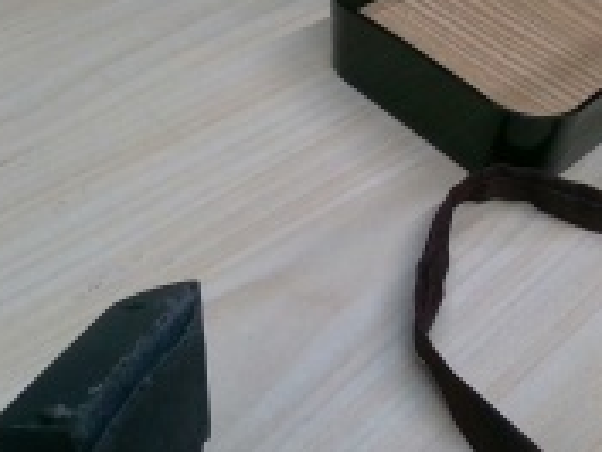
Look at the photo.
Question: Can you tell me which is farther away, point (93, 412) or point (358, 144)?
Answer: point (358, 144)

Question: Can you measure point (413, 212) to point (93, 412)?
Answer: 16.6 cm

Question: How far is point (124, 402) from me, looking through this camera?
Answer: 7.2 cm

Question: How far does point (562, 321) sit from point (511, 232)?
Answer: 3.4 cm

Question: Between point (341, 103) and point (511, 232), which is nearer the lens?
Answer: point (511, 232)

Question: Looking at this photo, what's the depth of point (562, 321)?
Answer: 19.6 cm

